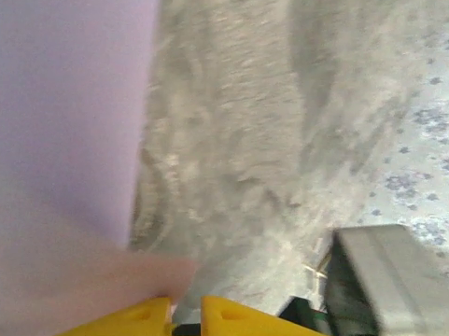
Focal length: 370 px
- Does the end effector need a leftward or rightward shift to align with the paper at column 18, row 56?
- left
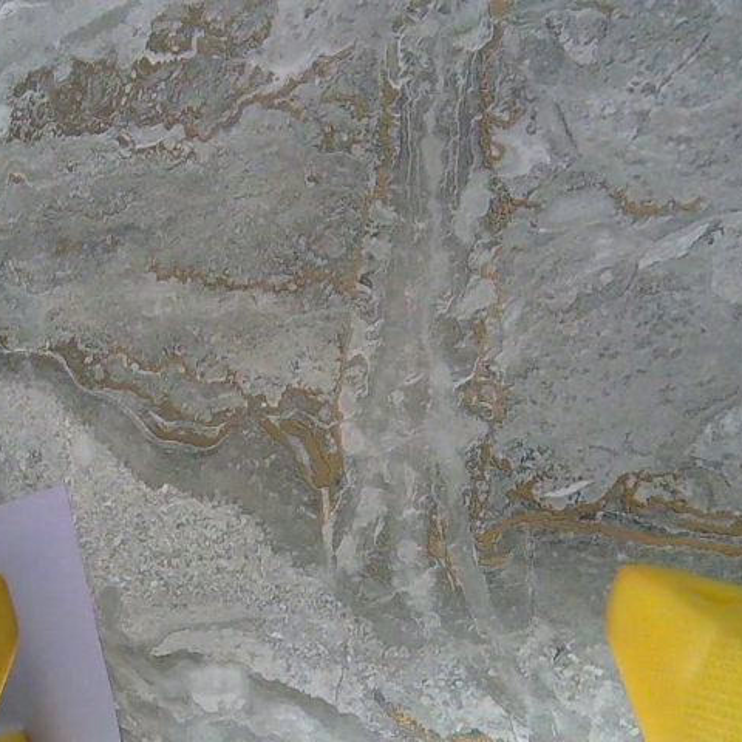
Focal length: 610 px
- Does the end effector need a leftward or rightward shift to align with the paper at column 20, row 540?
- left
